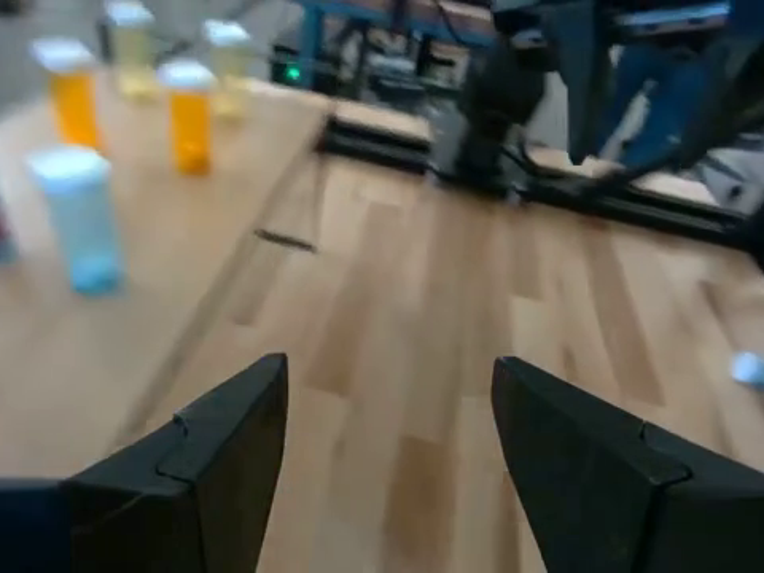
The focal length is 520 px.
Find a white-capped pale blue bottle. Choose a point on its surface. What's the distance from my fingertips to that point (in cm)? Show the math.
Where the fingertips would meet: pixel (401, 381), depth ≈ 11.0 cm
White-capped pale blue bottle: pixel (69, 167), depth ≈ 20.3 cm
Ahead = object depth - fingertip depth = 20.3 - 11.0 = 9.3 cm
Right of the fingertips ≈ -12.3 cm
Down from the fingertips ≈ -6.8 cm
Total distance = √(ahead² + right² + down²) = √(9.3² + (-12.3)² + (-6.8)²) = 16.9 cm
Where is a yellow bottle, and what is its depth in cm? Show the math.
Pixel: (185, 77)
Edges: (187, 59), (187, 172)
Span in the image = 172 - 59 = 113 px
True span ≈ 6.5 cm
Depth = focal length · true span / span in the image = 520 · 6.5 / 113 = 29.9 cm
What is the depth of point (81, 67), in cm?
28.9
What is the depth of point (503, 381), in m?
0.10
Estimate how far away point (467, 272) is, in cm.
53.1
